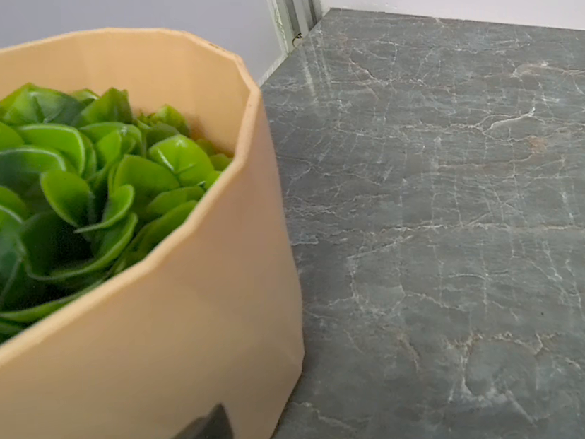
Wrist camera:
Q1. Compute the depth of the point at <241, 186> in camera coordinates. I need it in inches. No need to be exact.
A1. ~5 in.

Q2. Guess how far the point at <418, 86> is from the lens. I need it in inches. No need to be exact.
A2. ~14 in.

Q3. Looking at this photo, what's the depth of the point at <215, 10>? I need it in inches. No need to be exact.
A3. ~16 in.

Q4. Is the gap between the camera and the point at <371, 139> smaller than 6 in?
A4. No.

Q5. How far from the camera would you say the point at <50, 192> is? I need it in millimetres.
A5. ~144 mm.

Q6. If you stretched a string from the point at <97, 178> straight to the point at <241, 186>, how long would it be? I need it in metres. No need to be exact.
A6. ~0.04 m.

